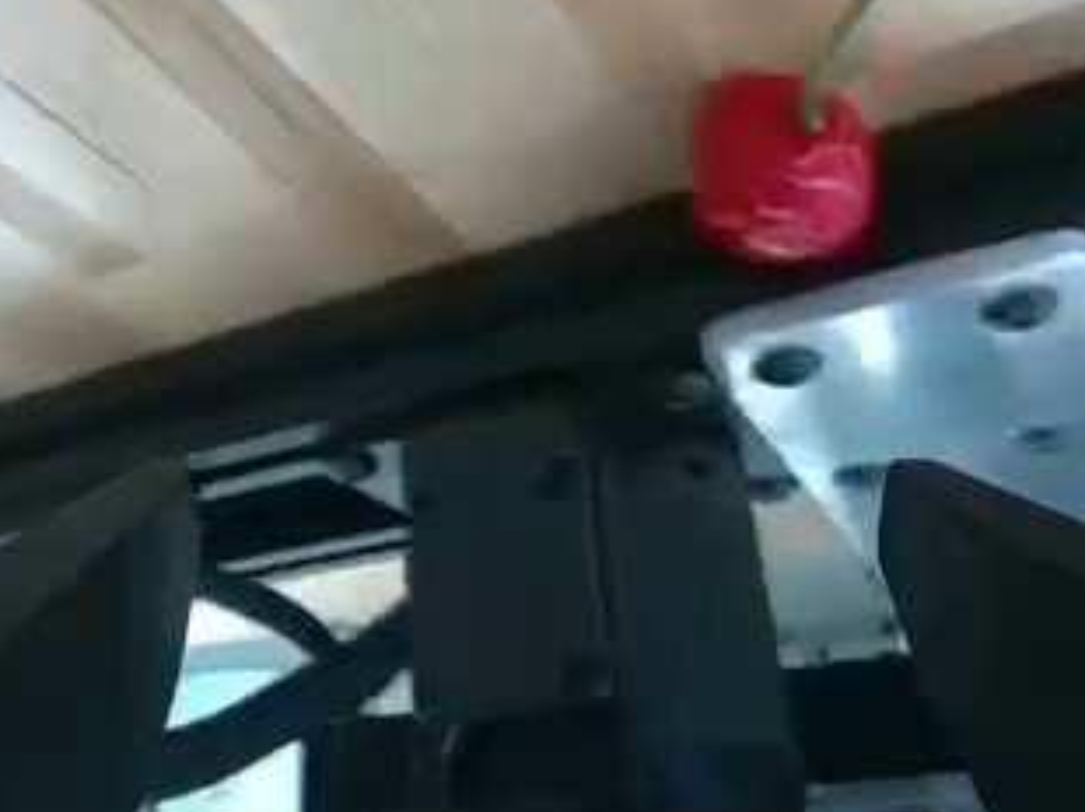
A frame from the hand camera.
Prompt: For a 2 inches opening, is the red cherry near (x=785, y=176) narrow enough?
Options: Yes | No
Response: Yes

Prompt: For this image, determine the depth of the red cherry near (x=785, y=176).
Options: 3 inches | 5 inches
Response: 5 inches

